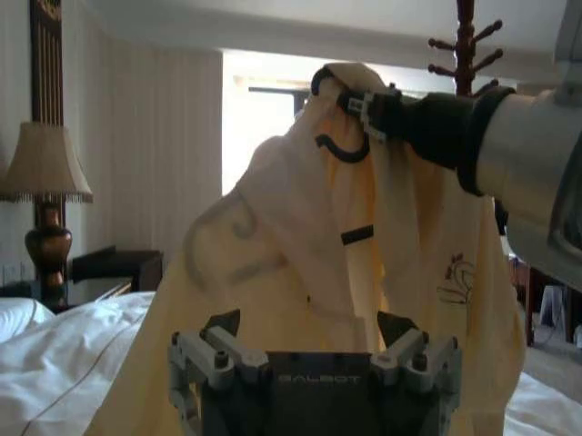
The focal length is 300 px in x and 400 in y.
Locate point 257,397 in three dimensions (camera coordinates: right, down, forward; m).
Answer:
(-0.015, 0.052, 0.116)

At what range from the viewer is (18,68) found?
1.79 meters

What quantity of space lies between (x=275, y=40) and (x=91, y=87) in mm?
1874

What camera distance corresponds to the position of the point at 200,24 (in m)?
3.16

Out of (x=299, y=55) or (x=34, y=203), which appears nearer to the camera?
(x=34, y=203)

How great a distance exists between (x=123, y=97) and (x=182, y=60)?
0.69 meters

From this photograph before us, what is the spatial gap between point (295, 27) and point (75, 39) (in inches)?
83.17

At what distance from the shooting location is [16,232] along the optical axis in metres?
1.74

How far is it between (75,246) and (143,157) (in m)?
1.03

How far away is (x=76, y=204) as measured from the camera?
2.44m

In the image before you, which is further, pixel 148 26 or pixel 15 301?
pixel 148 26

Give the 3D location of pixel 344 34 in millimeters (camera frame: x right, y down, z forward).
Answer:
(575, -1644, 3475)

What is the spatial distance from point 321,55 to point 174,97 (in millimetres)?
1699

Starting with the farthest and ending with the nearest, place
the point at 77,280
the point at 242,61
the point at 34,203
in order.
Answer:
the point at 242,61
the point at 77,280
the point at 34,203

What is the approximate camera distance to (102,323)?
977 mm

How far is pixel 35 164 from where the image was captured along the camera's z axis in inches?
62.76

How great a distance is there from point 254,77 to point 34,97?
2.89m

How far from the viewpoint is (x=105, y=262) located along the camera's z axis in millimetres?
2422

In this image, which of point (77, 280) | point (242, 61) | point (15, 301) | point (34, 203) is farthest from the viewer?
point (242, 61)

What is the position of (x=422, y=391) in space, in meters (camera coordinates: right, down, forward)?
(0.049, 0.050, 0.114)

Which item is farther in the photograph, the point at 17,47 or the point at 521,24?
the point at 521,24

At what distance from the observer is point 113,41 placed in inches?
119.68

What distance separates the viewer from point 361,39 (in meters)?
3.52
